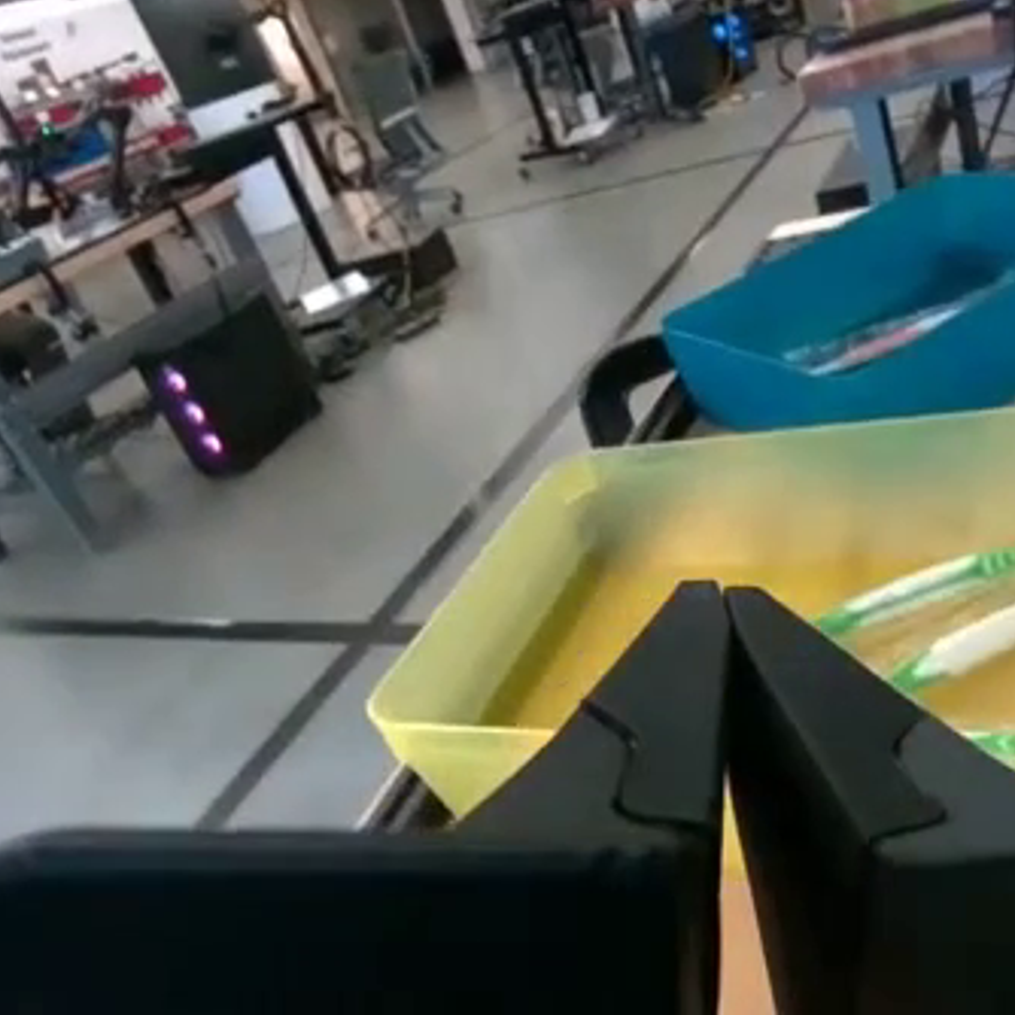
**Using clock directions with 12 straight ahead, is the computer tower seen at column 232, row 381 nearer 9 o'clock or 3 o'clock for someone in front of the camera facing it?**
3 o'clock

**If the wrist turned the camera away from the computer tower, would it be turning left or right?**
right

**Which side of the image centre is crowded by the yellow bin seen at column 803, row 515, left or right?**
right

